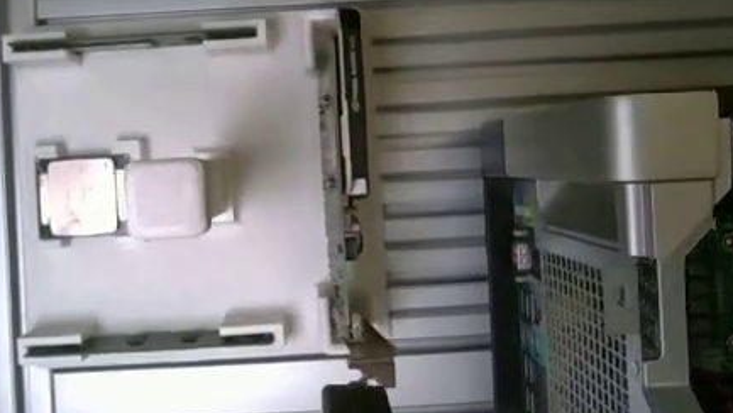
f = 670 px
[request] Which way, closer to the camera or farther from it, must the white tray @ (256, 264) be carried to arrive at the white block @ (166, 193)?
[reply] Closer.
[request] Where the square CPU chip is the reference, is the white tray @ (256, 264) right or left of it in the photo?
[reply] Right.
[request] Left or right: which way does the ram travel to reach the white block @ (166, 193) in this shot?
[reply] Left.
[request] Is the white block @ (166, 193) narrower than a width of 1 cm? Yes or no?
[reply] No.
[request] How does the white block @ (166, 193) compare with the square CPU chip in distance from the camera? Answer farther or closer.
[reply] Closer.
